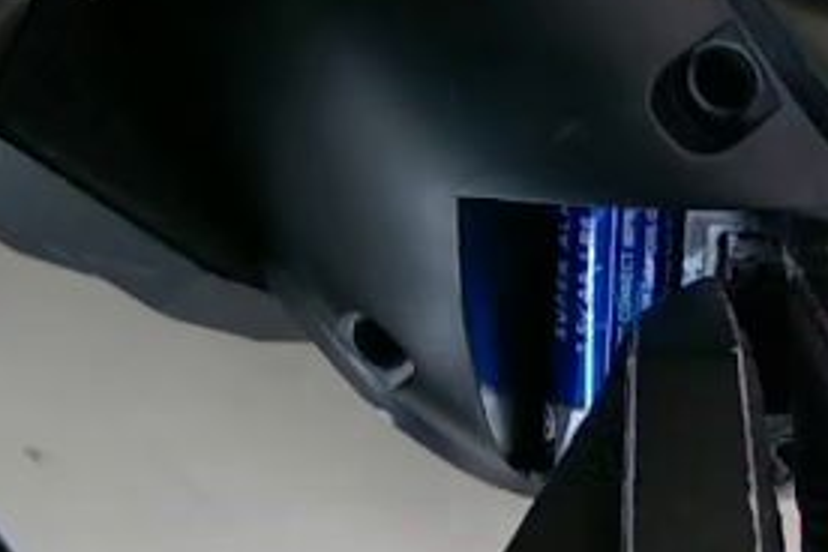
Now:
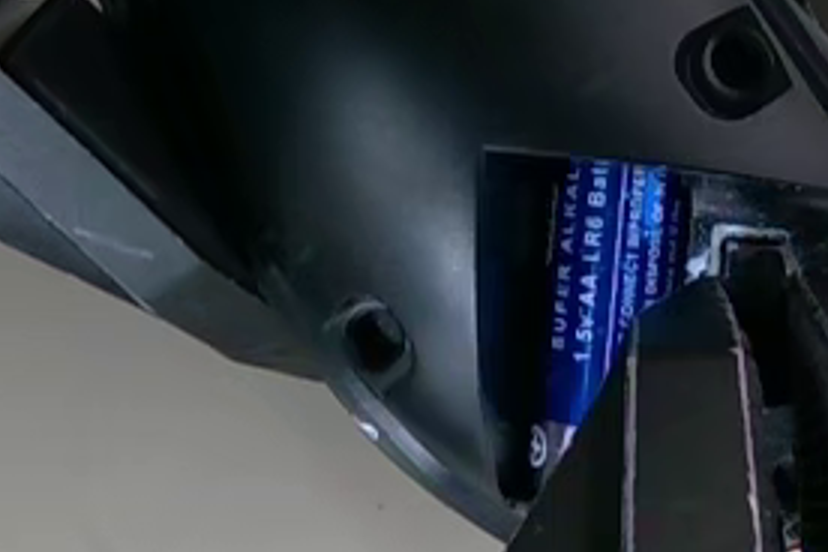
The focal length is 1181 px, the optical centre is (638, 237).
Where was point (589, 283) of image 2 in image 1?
[586, 280]
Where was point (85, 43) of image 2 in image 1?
[69, 59]
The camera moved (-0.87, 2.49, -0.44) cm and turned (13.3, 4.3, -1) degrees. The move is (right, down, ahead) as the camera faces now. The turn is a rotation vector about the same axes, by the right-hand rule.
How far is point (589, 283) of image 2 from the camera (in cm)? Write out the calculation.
In image 1: (586, 280)
Lens distortion: small
With the camera's turn undone = (586, 280) rotated by (-13.3, -4.3, 1) degrees = (490, 562)
Disparity in y = 562 - 283 = 279 px
Pixels from centre = 562 - 237 = 325 px
Depth = (focal length × move down - pixels from centre × move ahead) / disparity = (1181 × 2.49 - 325 × (-0.44)) / 279 = (2940.69 - (-143)) / 279 = 3083.69 / 279 = 11.1 cm
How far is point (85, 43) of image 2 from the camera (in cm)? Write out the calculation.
In image 1: (69, 59)
Lens distortion: small
With the camera's turn undone = (69, 59) rotated by (-13.3, -4.3, 1) degrees = (-38, 322)
Disparity in y = 322 - 43 = 279 px
Pixels from centre = 322 - 237 = 85 px
Depth = (focal length × move down - pixels from centre × move ahead) / disparity = (1181 × 2.49 - 85 × (-0.44)) / 279 = (2940.69 - (-37.4)) / 279 = 2978.09 / 279 = 10.7 cm
